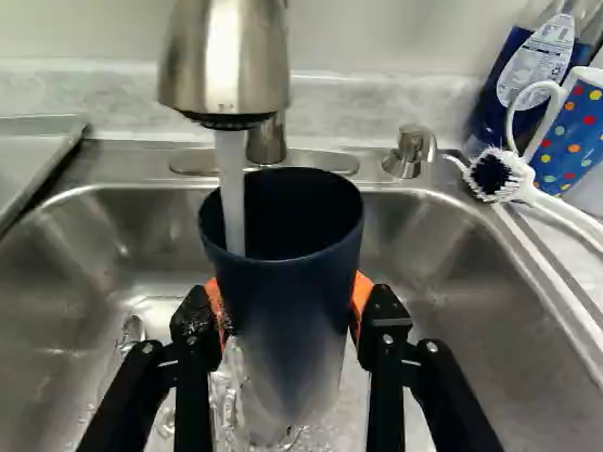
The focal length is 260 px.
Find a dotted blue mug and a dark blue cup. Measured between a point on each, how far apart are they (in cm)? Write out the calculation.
Dotted blue mug: at (579, 130), depth ≈ 27.3 cm
Dark blue cup: at (289, 206), depth ≈ 16.2 cm
Difference in the image plane ≈ 33.2 cm
Depth difference = 27.3 - 16.2 = 11.1 cm
Distance = √(difference in the image plane² + depth difference²) = √(33.2² + 11.1²) = 35.0 cm
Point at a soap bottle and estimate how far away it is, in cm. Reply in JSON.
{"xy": [573, 8], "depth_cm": 27.4}
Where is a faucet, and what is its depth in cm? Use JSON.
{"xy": [399, 157], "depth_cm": 35.9}
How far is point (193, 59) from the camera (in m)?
0.09
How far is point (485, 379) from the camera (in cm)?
30.3
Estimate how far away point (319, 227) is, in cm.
16.3
